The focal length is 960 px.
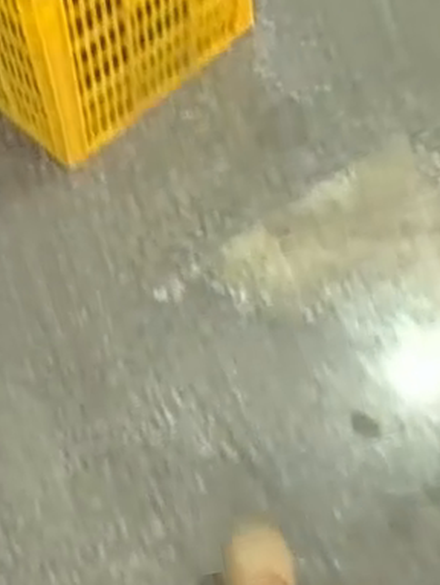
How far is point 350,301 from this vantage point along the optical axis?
151.9 centimetres

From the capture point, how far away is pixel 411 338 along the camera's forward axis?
1507 mm

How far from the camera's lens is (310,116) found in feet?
5.550

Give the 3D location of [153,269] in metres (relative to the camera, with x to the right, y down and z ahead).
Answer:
(-0.108, -0.037, 1.534)

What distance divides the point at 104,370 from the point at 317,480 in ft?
1.163

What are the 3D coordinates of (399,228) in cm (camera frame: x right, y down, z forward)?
(29.1, -10.4, 158.2)

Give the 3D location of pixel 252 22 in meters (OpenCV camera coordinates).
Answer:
(0.058, -0.491, 1.753)

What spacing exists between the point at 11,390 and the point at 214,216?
1.450 ft

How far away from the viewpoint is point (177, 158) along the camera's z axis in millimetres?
1635

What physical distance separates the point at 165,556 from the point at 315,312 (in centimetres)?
44.2

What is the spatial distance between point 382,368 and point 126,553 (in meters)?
0.475

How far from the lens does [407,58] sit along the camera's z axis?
1770 millimetres

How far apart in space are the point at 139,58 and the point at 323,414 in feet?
2.125

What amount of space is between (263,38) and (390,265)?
0.504m

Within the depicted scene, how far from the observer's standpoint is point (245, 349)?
1468 millimetres

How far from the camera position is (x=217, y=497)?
4.490ft

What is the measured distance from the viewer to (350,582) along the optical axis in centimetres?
132.9

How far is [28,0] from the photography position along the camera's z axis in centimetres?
128.7
